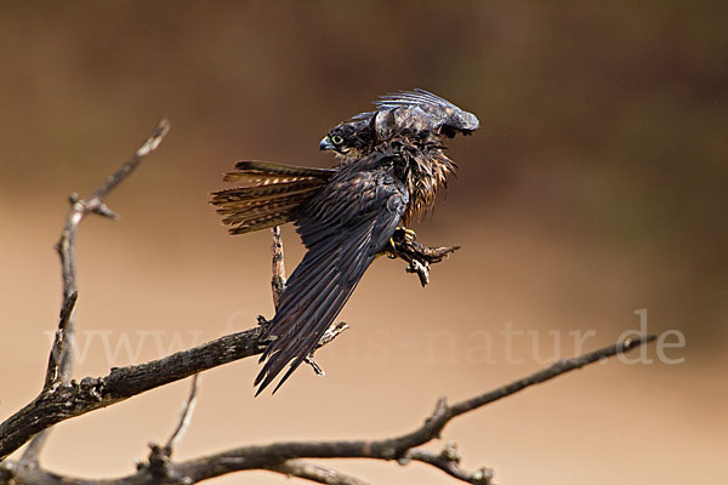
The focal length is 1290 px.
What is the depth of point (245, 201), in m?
1.447
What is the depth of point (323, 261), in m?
1.358
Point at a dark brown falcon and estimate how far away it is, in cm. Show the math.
Position in the image: (342, 209)
Edge pixels: (255, 383), (432, 95)
Size in the image = √((432 − 255)² + (383 − 95)²) = 338 px
True size ≈ 38.0 cm
Depth = focal length × true size ÷ size in the image = 1290 × 38.0 ÷ 338 = 145.0 cm
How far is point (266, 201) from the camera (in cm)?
145.1
